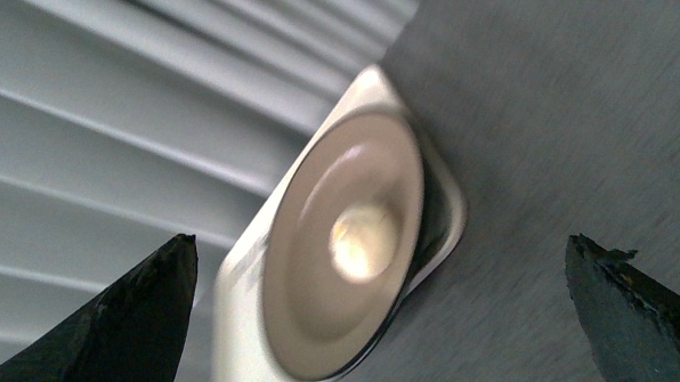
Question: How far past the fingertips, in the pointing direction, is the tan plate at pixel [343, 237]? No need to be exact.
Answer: 18 cm

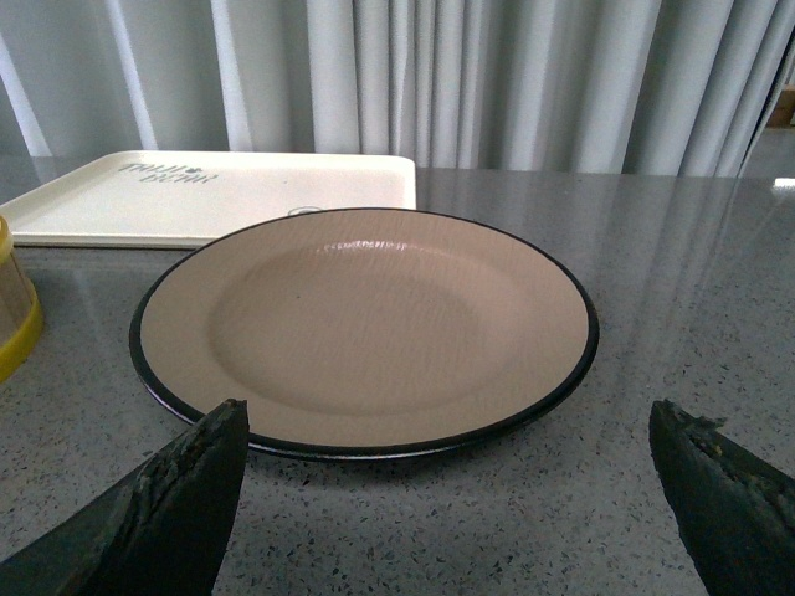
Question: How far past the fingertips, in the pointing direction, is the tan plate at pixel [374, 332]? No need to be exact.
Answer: 15 cm

